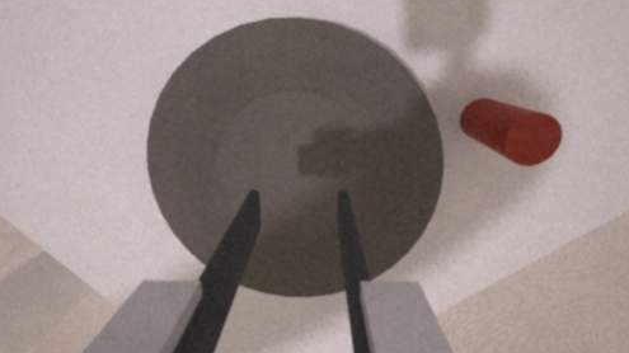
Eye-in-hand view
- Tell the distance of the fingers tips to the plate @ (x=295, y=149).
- 8 cm
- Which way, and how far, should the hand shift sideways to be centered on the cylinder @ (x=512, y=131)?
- right by 11 cm
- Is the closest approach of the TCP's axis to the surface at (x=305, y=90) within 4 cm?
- no
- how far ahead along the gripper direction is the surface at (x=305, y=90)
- 8 cm
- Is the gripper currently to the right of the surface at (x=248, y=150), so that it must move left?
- yes
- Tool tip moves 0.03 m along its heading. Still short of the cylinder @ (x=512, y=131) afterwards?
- no
